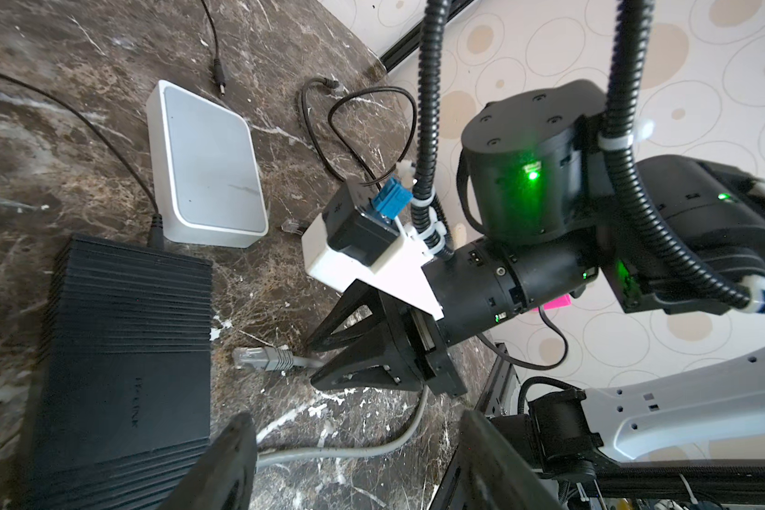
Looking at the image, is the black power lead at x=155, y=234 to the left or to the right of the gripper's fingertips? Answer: left
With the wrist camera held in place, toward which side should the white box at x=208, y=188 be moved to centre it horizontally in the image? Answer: right
